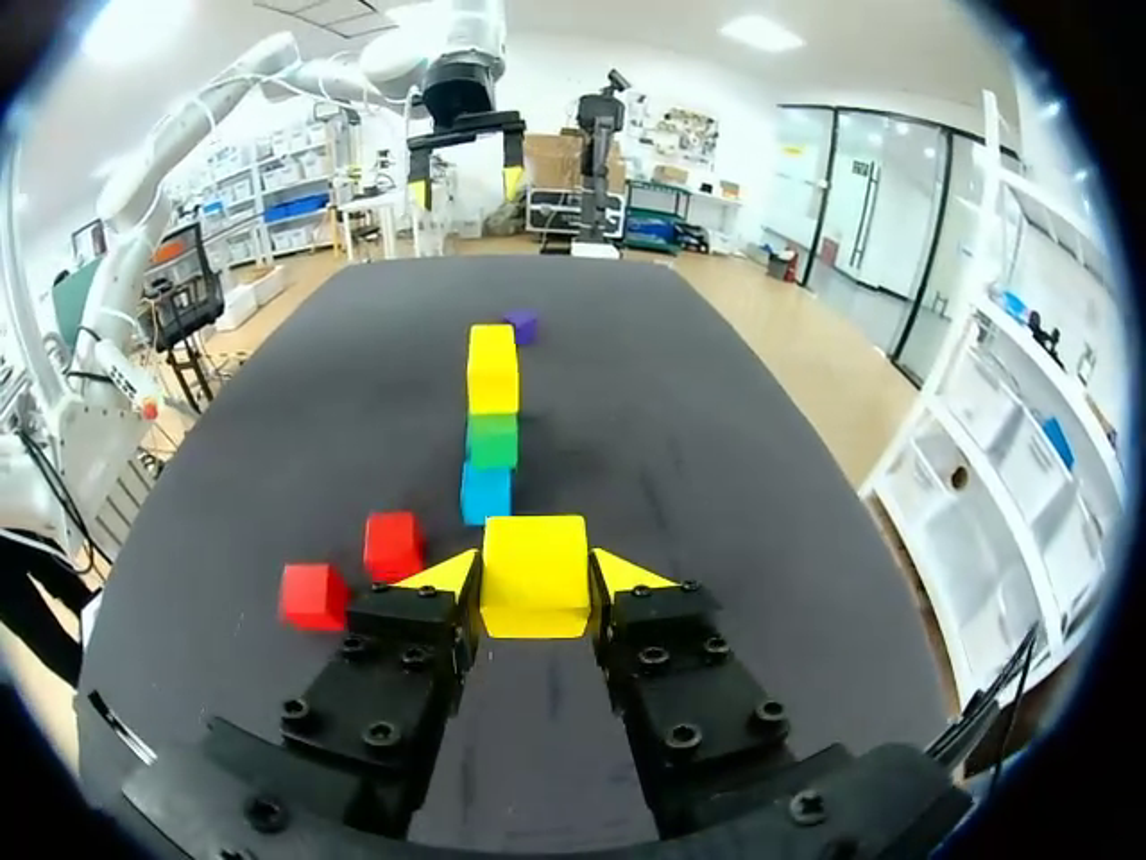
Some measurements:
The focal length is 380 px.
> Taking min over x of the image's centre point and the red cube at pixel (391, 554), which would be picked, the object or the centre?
The object.
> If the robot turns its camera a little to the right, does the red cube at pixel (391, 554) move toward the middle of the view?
No.
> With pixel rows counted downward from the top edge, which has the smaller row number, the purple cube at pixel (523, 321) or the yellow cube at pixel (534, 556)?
The purple cube.
